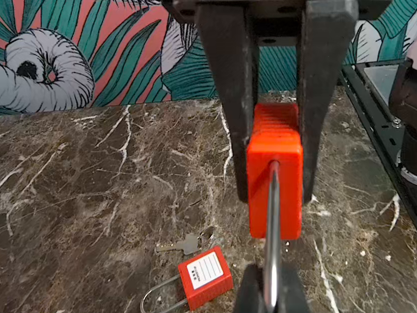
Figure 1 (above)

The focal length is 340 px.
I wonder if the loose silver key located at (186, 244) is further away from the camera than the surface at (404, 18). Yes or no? No.
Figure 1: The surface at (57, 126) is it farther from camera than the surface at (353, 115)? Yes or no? Yes.
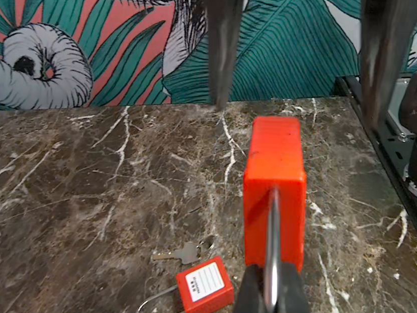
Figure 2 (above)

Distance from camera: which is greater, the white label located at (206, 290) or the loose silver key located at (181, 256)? The loose silver key.
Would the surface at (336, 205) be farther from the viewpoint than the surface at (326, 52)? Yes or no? No.
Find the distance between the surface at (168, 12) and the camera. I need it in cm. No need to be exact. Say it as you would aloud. Sixty-one centimetres.
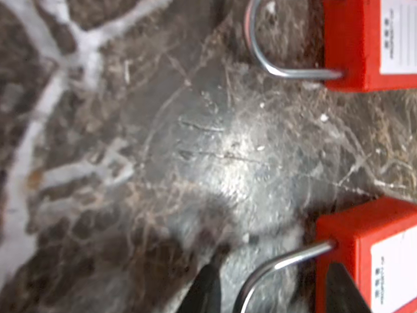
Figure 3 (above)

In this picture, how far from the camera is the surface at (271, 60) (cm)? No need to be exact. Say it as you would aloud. Eleven centimetres.
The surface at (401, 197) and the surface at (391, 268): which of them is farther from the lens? The surface at (401, 197).
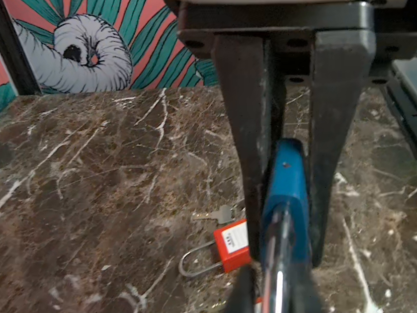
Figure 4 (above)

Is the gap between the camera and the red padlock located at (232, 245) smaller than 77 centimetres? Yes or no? Yes.
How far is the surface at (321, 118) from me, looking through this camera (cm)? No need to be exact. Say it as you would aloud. Eleven centimetres.
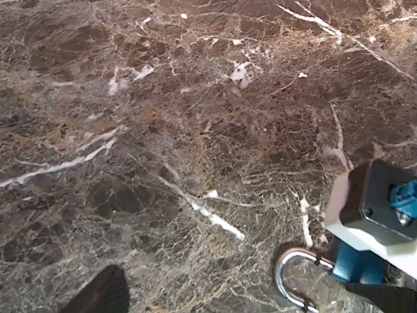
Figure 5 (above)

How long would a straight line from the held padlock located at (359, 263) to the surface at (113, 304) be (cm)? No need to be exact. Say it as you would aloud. Twenty-two centimetres.
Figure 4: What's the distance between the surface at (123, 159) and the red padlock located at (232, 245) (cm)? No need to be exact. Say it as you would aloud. Twenty-four centimetres.
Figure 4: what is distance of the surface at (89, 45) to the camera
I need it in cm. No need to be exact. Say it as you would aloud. Seventy-four centimetres.
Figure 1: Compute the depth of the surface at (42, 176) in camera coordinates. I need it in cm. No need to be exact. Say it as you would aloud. Fifty-six centimetres.
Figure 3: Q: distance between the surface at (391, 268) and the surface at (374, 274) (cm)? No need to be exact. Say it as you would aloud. One centimetre.
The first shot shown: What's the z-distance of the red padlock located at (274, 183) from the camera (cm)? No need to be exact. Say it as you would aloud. Eleven centimetres.
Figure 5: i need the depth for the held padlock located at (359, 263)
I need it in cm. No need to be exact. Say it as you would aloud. Twenty-seven centimetres.
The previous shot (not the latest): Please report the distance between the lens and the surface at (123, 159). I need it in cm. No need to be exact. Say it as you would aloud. Fifty-four centimetres.
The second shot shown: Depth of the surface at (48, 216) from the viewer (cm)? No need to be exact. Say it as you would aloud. Forty-seven centimetres.
